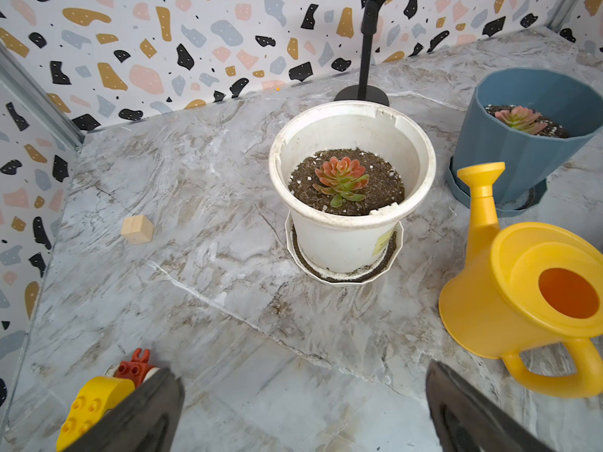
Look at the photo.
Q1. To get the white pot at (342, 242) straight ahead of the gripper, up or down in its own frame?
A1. To aim directly at the white pot at (342, 242), the end effector must shift, in its own frame, down.

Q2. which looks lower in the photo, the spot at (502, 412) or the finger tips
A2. In the photo, the spot at (502, 412) appears lower than the finger tips.

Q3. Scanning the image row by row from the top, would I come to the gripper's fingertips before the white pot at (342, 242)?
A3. No.

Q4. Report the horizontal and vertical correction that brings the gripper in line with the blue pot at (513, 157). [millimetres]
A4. Correction is 245 millimetres to the right and 32 millimetres up.

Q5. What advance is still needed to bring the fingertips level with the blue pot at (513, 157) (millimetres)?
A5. The blue pot at (513, 157): 239 millimetres.

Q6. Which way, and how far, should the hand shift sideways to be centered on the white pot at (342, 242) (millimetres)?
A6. It comes to 41 millimetres to the right.

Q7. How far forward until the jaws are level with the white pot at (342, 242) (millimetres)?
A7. Approx. 172 millimetres.

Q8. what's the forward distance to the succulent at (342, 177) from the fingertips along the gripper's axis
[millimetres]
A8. 216 millimetres or so.

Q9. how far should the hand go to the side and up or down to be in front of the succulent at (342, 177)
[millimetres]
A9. Go 43 millimetres to the right and 15 millimetres up.

